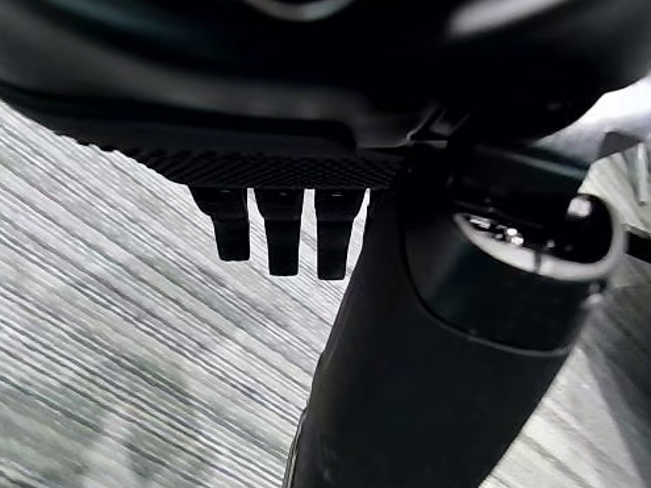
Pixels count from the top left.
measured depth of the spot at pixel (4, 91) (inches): 2.2
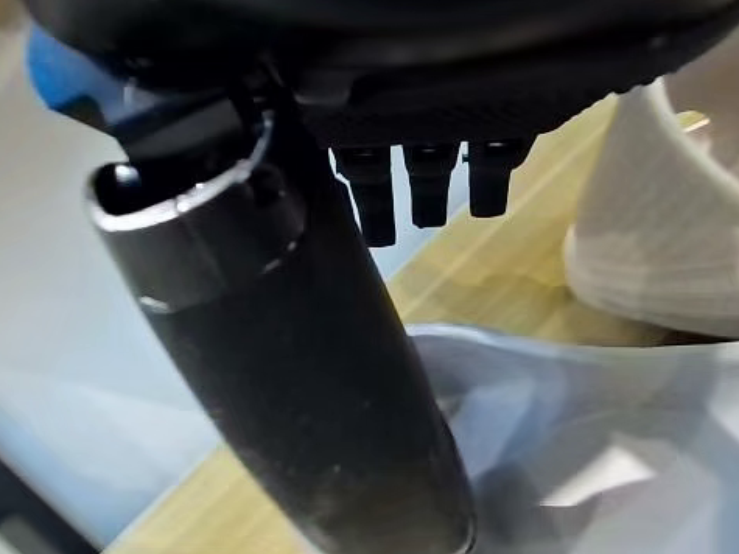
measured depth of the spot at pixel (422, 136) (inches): 2.9
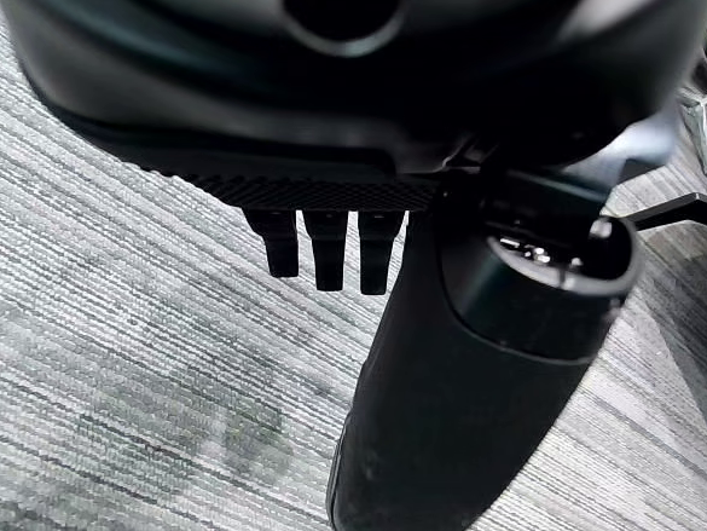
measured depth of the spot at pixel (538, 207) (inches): 2.2
